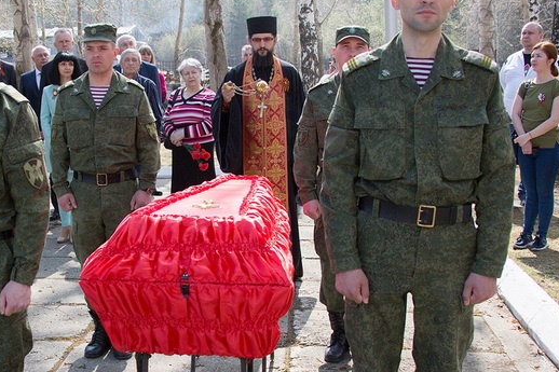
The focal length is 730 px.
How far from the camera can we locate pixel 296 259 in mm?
6237

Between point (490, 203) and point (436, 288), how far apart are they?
380mm

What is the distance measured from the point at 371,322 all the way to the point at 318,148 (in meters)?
2.02

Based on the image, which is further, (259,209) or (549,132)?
(549,132)

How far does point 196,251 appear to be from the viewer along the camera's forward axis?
2777mm

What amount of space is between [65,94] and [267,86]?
1697 millimetres

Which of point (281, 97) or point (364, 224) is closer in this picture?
point (364, 224)

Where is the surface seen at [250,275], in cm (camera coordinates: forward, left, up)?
(269, 11, -33)

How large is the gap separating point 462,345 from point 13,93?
214cm

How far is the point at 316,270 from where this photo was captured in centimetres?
716

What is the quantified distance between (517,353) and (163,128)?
3.53m

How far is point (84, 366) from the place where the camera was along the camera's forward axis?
461cm

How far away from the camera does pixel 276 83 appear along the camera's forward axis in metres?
5.99

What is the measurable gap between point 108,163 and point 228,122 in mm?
1530

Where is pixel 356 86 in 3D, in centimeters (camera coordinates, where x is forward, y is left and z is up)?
(292, -29, 38)

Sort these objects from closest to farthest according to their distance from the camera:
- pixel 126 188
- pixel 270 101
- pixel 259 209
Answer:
1. pixel 259 209
2. pixel 126 188
3. pixel 270 101

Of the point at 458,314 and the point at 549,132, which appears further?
the point at 549,132

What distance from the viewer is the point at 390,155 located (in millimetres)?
2841

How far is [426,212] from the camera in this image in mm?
2836

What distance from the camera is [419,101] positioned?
284cm

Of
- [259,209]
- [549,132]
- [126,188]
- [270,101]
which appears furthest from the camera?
[549,132]

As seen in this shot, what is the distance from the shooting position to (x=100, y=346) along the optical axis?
15.7 feet

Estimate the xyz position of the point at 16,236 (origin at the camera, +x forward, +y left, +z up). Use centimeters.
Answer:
(291, 109, -21)
